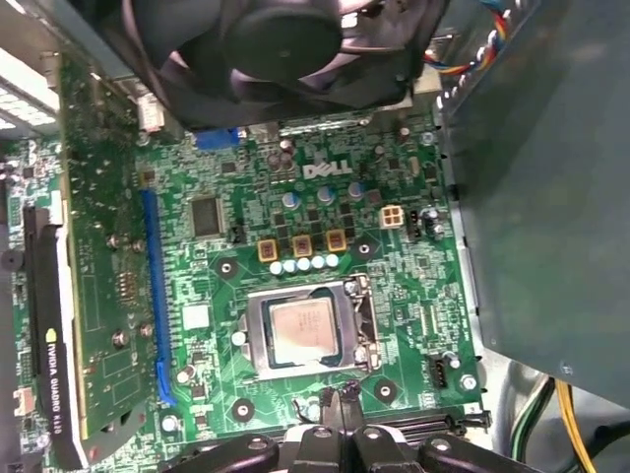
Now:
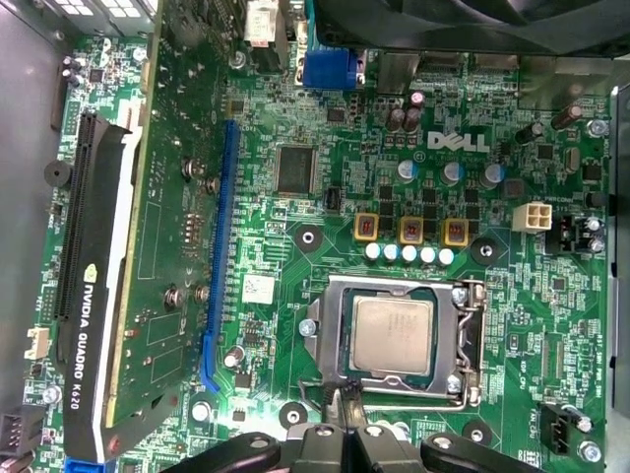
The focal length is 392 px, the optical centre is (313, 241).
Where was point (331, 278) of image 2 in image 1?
[249, 296]
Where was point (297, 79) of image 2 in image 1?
[193, 145]
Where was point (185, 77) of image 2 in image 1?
[95, 176]
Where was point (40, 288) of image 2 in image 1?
[17, 356]
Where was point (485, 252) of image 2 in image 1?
[364, 250]
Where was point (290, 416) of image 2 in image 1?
[240, 410]
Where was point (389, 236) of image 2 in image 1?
[289, 253]
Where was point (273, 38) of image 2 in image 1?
[162, 123]
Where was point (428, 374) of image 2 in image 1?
[338, 353]
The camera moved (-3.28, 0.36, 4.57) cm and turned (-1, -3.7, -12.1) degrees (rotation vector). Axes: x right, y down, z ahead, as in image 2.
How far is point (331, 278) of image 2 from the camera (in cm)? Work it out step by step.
In image 1: (249, 296)
Lens distortion: small
With the camera's turn undone = (249, 296) rotated by (1, 3.7, 12.1) degrees = (265, 277)
Disparity in x = 265 − 331 = -66 px
Pixels from centre = 265 − 313 = -48 px
Depth = (focal length × move right − pixels from centre × move ahead) / disparity = (392 × (-3.28) − (-48) × 4.57) / (-66) = (-1285.76 − (-219.36)) / (-66) = -1066.4 / (-66) = 16.2 cm
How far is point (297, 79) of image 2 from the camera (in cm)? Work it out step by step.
In image 1: (193, 145)
Lens distortion: small
With the camera's turn undone = (193, 145) rotated by (1, 3.7, 12.1) degrees = (243, 119)
Disparity in x = 243 − 297 = -54 px
Pixels from centre = 243 − 313 = -70 px
Depth = (focal length × move right − pixels from centre × move ahead) / disparity = (392 × (-3.28) − (-70) × 4.57) / (-54) = (-1285.76 − (-319.9)) / (-54) = -965.86 / (-54) = 17.9 cm
